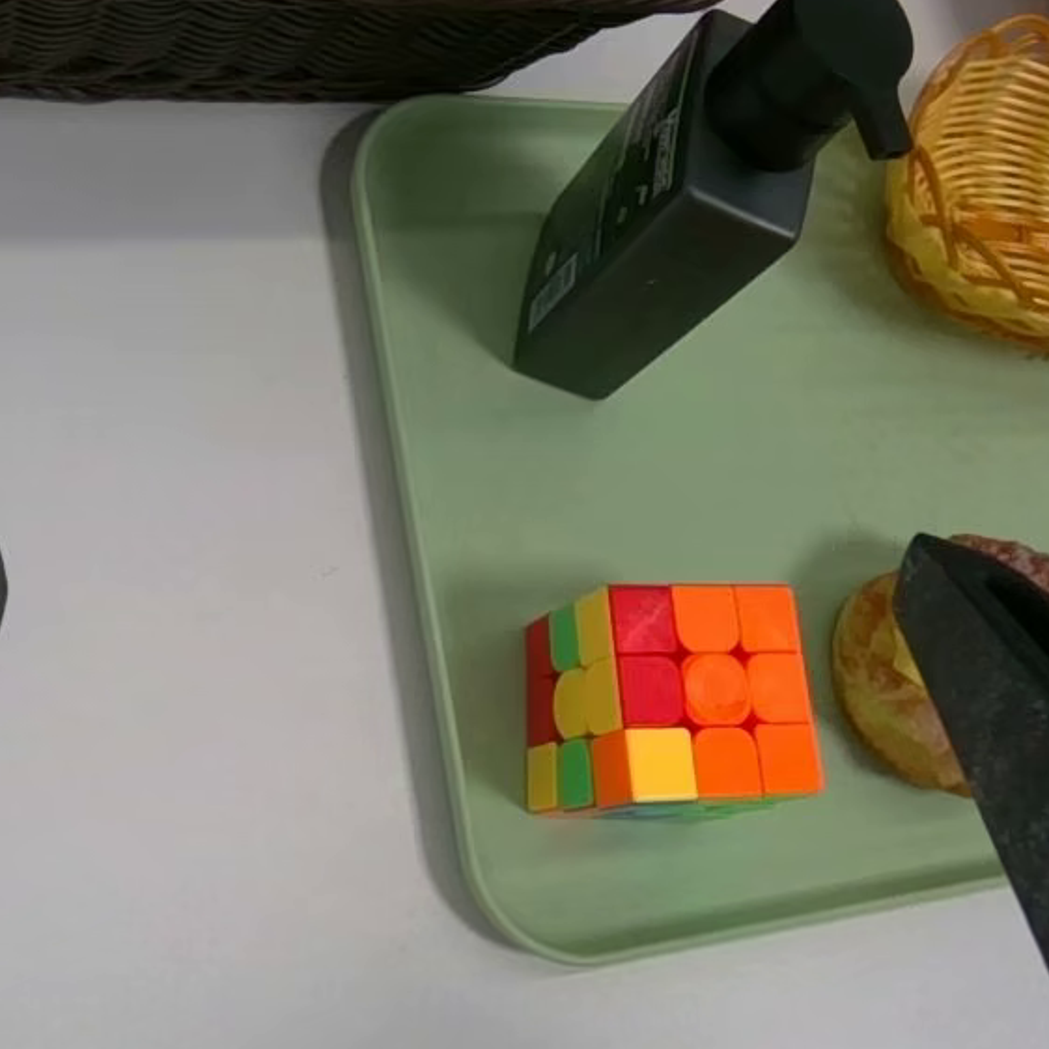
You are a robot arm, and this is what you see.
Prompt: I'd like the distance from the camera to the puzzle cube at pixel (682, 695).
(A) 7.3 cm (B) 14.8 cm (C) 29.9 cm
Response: C

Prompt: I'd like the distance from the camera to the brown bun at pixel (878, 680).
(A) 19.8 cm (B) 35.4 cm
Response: B

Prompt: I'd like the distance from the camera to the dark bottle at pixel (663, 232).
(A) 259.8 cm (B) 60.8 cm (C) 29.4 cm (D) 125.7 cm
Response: C

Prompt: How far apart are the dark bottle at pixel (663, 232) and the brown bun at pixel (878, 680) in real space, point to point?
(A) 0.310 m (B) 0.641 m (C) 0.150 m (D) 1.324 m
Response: C

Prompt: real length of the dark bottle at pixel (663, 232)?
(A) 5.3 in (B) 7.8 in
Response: A

